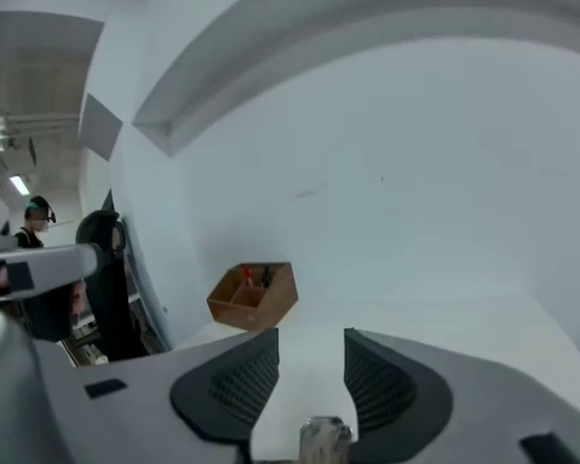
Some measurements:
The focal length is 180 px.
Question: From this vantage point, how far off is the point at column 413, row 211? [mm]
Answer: Approximately 315 mm.

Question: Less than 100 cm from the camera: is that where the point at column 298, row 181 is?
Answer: yes

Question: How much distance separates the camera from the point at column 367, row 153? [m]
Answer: That's 0.338 m.

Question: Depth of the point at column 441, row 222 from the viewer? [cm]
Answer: Roughly 28.9 cm.

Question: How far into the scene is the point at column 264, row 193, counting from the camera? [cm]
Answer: Depth: 48.6 cm.

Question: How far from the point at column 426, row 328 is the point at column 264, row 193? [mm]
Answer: That's roughly 492 mm.

